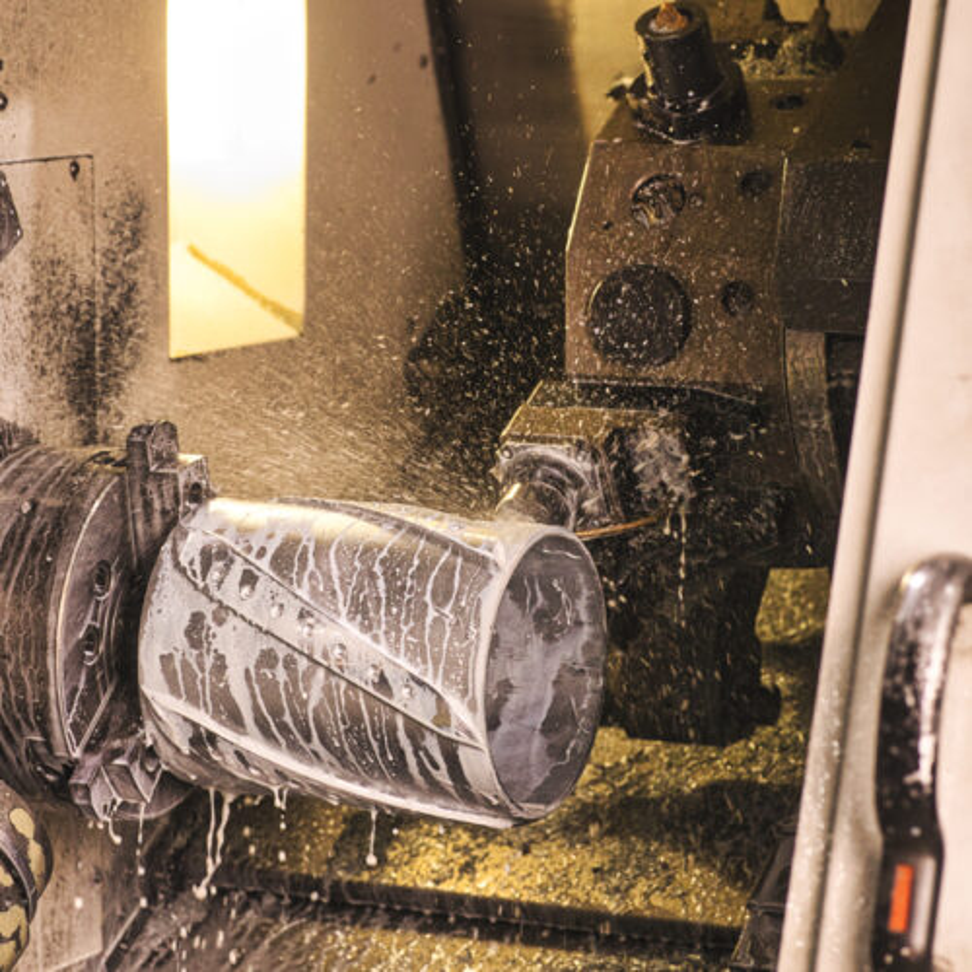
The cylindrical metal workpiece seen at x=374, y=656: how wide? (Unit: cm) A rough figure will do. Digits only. 17
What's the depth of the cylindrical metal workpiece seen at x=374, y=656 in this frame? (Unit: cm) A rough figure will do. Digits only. 113
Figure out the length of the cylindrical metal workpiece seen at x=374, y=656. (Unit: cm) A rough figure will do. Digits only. 27
